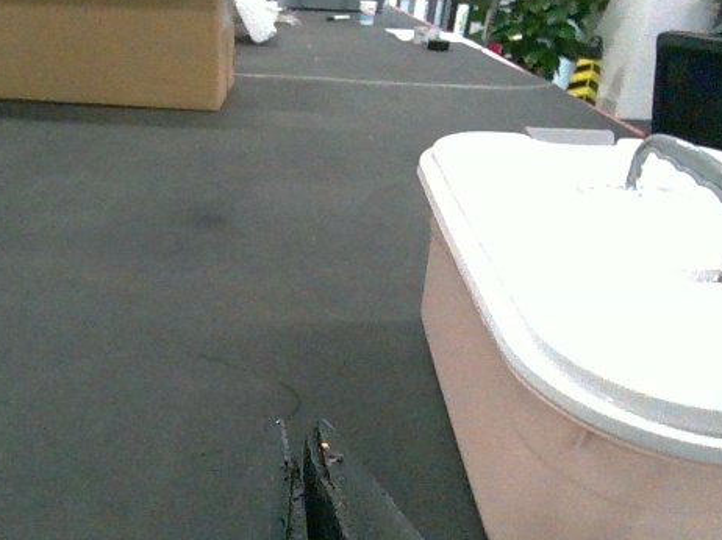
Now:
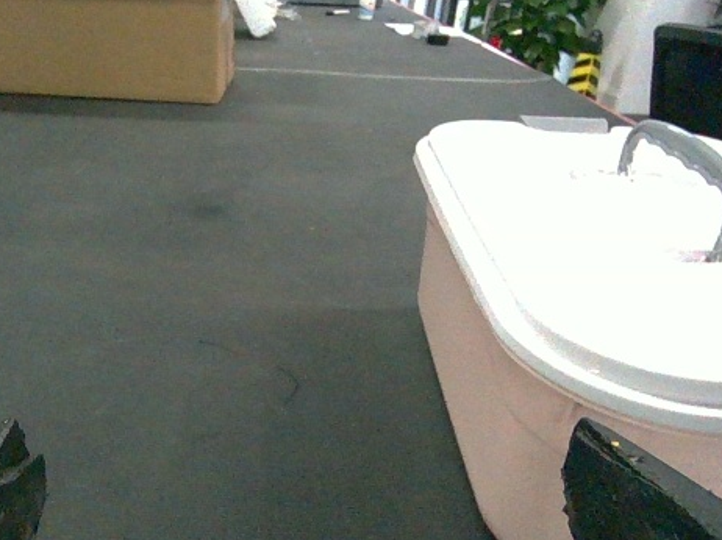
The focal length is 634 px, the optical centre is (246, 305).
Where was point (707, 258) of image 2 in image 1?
[719, 278]
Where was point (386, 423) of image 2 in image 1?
[390, 441]
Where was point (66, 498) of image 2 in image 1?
[64, 519]
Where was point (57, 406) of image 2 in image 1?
[55, 423]
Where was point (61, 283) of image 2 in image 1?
[60, 294]
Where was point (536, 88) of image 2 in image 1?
[539, 95]
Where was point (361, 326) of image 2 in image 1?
[364, 340]
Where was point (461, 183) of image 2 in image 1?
[467, 198]
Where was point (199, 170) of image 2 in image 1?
[199, 179]
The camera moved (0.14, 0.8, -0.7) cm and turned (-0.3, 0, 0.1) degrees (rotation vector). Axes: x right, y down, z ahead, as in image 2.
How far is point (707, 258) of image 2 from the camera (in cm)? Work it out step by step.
In image 1: (719, 278)
Lens distortion: small
Without the rotation = (719, 278) rotated by (0.3, 0, -0.1) degrees = (719, 274)
Disparity in y = 274 - 258 = 16 px
Pixels from centre = 274 - 305 = -31 px
Depth = (focal length × move down - pixels from centre × move ahead) / disparity = (634 × 0.8 - (-31) × (-0.7)) / 16 = (507.2 - 21.7) / 16 = 485.5 / 16 = 30.3 cm
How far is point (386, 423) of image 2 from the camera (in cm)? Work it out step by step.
In image 1: (390, 441)
Lens distortion: small
Without the rotation = (390, 441) rotated by (0.3, 0, -0.1) degrees = (390, 437)
Disparity in y = 437 - 423 = 14 px
Pixels from centre = 437 - 305 = 132 px
Depth = (focal length × move down - pixels from centre × move ahead) / disparity = (634 × 0.8 - 132 × (-0.7)) / 14 = (507.2 - (-92.4)) / 14 = 599.6 / 14 = 42.8 cm
